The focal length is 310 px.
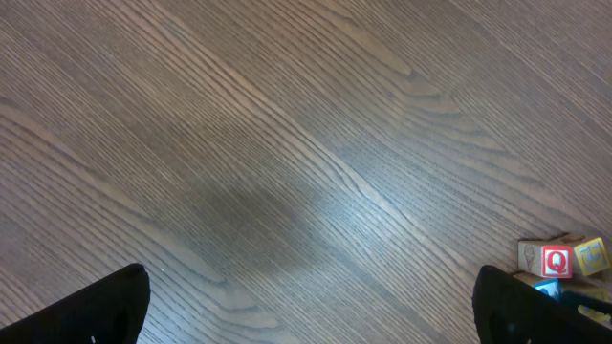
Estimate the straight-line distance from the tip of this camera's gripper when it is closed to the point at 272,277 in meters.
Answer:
0.222

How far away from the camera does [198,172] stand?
0.305m

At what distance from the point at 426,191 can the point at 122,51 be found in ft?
1.114

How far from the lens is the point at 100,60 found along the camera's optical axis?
1.000ft

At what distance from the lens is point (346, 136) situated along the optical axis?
320 millimetres

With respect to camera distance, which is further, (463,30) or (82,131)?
(463,30)

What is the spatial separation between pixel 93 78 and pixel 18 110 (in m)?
0.074

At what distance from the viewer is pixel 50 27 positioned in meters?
0.303

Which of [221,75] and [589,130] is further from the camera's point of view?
[589,130]

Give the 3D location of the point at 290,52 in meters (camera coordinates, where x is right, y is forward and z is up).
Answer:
(-0.018, 0.322, 0.125)

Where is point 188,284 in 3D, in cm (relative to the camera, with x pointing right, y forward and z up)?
(-11.4, 29.7, -10.7)

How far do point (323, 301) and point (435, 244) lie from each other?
128 mm

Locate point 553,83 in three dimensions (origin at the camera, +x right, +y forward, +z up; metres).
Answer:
(0.275, 0.343, 0.100)

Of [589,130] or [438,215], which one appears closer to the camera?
[438,215]

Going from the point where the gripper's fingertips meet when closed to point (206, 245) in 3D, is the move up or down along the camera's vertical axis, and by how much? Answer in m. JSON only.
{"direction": "down", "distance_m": 0.036}

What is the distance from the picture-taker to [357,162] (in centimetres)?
31.9

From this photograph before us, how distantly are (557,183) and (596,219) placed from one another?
57mm

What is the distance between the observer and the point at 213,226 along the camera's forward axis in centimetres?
30.2

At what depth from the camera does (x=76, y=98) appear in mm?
300

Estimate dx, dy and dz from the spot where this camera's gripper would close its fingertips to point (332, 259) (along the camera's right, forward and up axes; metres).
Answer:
(0.026, 0.214, -0.052)

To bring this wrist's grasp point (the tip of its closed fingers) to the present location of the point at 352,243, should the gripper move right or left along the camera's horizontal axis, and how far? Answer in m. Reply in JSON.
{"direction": "right", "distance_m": 0.046}

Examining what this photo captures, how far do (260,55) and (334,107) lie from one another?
0.303ft

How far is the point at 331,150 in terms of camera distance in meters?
0.317

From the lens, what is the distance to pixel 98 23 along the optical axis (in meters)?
0.307

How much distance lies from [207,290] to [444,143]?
28.3 cm
